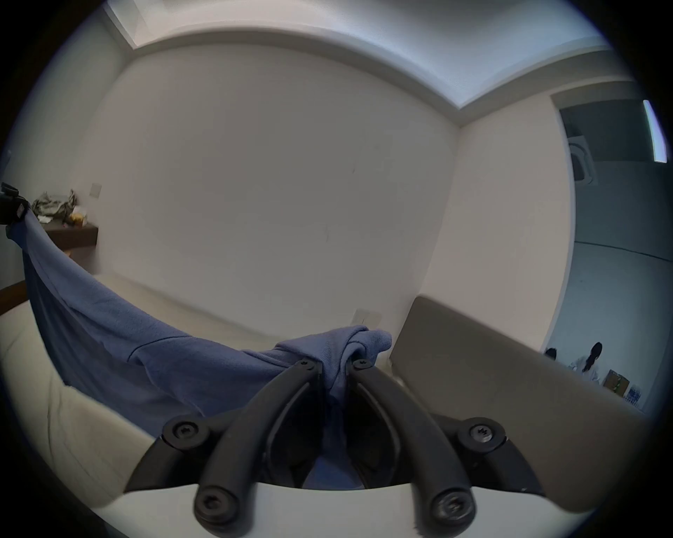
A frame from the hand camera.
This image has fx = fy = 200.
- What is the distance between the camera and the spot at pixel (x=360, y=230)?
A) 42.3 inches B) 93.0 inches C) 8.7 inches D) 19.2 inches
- A
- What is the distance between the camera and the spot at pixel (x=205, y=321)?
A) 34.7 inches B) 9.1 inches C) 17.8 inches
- A
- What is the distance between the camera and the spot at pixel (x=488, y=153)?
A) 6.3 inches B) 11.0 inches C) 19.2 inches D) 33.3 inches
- D
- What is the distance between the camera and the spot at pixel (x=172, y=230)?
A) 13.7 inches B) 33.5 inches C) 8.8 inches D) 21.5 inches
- B
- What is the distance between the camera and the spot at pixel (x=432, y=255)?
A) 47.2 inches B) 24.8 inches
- A
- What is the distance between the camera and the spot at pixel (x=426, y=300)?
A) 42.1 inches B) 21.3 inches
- A
